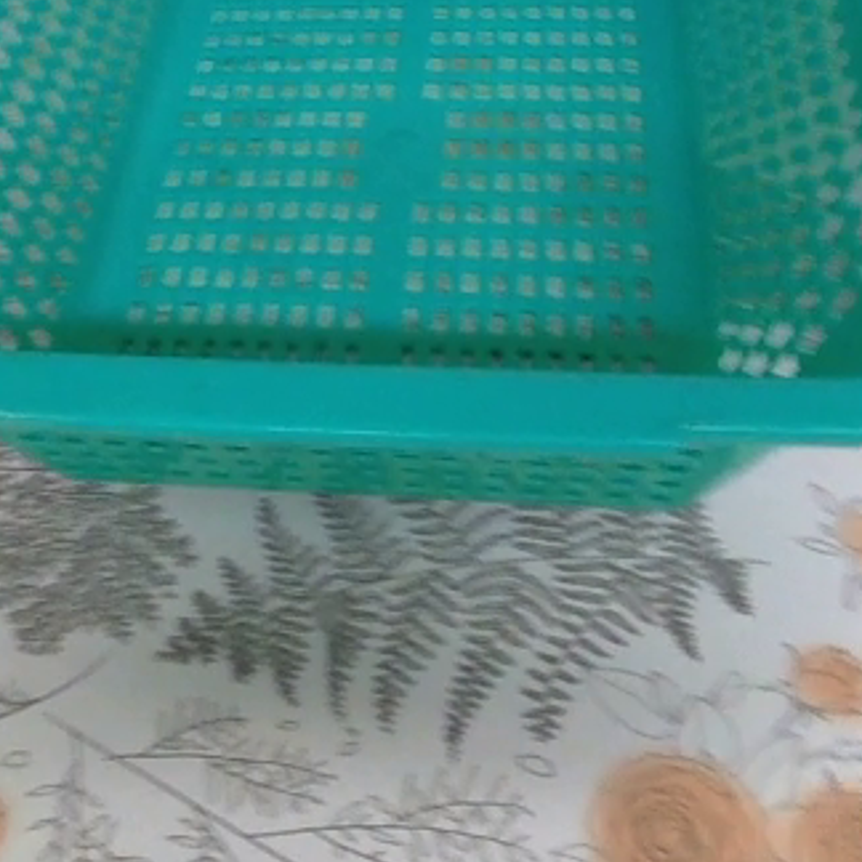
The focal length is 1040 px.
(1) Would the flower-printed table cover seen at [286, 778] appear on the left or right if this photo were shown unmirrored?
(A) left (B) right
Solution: A
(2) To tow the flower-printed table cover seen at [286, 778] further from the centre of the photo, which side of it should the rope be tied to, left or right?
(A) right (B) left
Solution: B
